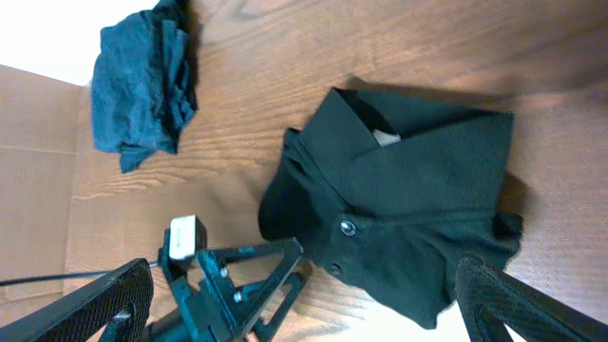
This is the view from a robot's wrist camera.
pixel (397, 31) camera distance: 30 cm
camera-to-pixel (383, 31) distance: 31 cm
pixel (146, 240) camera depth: 57 cm
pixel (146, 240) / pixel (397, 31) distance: 54 cm
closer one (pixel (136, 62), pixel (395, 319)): pixel (395, 319)
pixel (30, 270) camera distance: 80 cm
